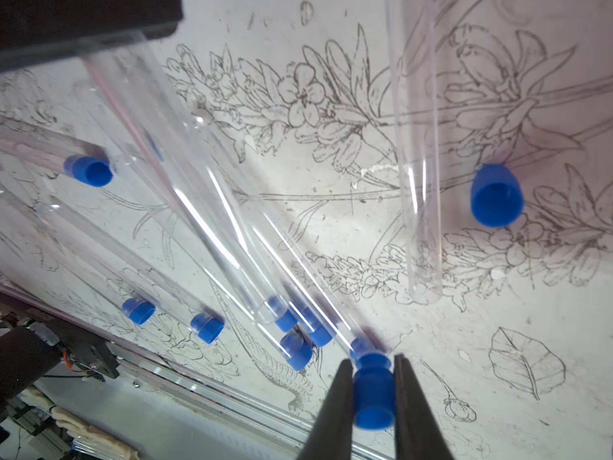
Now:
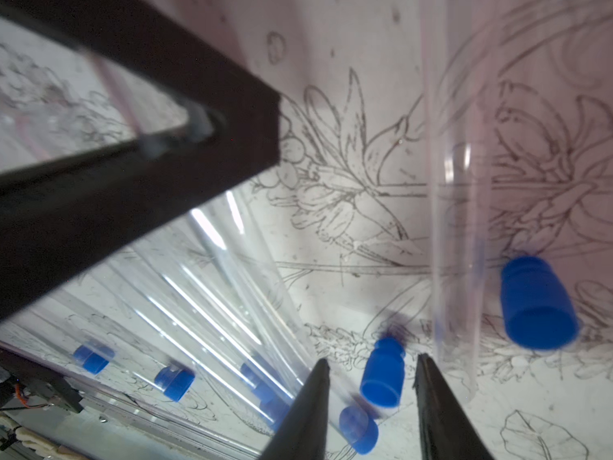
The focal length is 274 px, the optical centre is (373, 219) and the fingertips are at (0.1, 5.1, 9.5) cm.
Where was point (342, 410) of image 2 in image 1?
[352, 342]
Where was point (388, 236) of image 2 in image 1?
[387, 161]
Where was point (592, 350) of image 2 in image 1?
[554, 254]
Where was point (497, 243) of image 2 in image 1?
[470, 159]
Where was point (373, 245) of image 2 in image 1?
[376, 171]
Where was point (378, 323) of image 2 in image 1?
[381, 247]
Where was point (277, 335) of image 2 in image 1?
[298, 268]
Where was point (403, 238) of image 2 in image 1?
[399, 162]
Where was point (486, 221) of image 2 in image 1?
[461, 140]
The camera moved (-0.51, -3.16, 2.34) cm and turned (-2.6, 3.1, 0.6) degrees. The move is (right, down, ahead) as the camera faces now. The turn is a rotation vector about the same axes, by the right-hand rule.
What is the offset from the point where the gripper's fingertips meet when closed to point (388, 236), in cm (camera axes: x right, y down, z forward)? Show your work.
Same point in image 1: (387, 161)
Lens distortion: small
Without the rotation = (387, 161) rotated by (2.6, -3.1, -0.6) degrees = (372, 148)
Disparity in y = 148 - 236 = -88 px
Pixels from centre = 148 - 219 = -71 px
Depth = (focal length * move down - pixels from centre * move ahead) / disparity = (274 * (-3.16) - (-71) * 2.34) / (-88) = (-865.84 - (-166.14)) / (-88) = -699.7 / (-88) = 8.0 cm
Right of the camera = (x - centre x) * depth / focal length = (388 - 373) * 8.0 / 274 = 0.4 cm
Down from the camera = (y - centre y) * depth / focal length = (236 - 219) * 8.0 / 274 = 0.5 cm
Offset = (right, down, depth) - fingertips = (0.4, 0.5, 8.0) - (0.1, 5.1, 9.5) = (0.3, -4.6, -1.5) cm
Between the fingers? no
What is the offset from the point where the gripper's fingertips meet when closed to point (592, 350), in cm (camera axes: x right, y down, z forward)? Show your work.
Same point in image 1: (554, 254)
Lens distortion: small
Without the rotation = (554, 254) rotated by (2.6, -3.1, -0.6) degrees = (533, 239)
Disparity in y = 239 - 350 = -111 px
Pixels from centre = 239 - 219 = 20 px
Depth = (focal length * move down - pixels from centre * move ahead) / disparity = (274 * (-3.16) - 20 * 2.34) / (-111) = (-865.84 - 46.8) / (-111) = -912.64 / (-111) = 8.2 cm
Right of the camera ~ 6.6 cm
Down from the camera ~ 3.7 cm
Offset = (right, down, depth) - fingertips = (6.6, 3.7, 8.2) - (0.1, 5.1, 9.5) = (6.5, -1.4, -1.3) cm
Between the fingers? no
